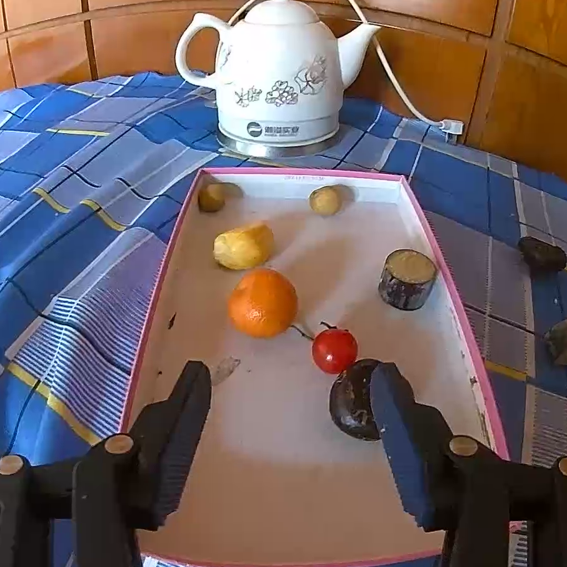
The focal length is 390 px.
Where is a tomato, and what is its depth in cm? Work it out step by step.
Pixel: (335, 349)
Opposite edges: (320, 369), (346, 329)
Apparent size = √((346 − 320)² + (369 − 329)²) = 48 px
Physical size ≈ 2.7 cm
Depth = focal length × physical size / apparent size = 390 × 2.7 / 48 = 21.9 cm
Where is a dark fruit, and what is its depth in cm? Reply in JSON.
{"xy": [351, 399], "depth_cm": 18.2}
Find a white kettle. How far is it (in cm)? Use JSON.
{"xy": [279, 83], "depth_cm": 36.7}
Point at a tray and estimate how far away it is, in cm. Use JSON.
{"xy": [415, 337], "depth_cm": 24.5}
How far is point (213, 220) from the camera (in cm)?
32.8
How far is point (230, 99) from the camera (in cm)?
39.5
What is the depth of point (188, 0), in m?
0.532
